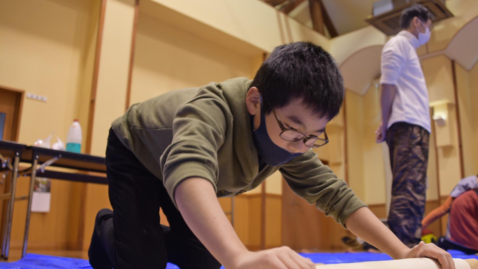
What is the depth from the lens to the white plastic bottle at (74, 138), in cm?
330.5
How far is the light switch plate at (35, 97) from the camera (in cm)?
382.0
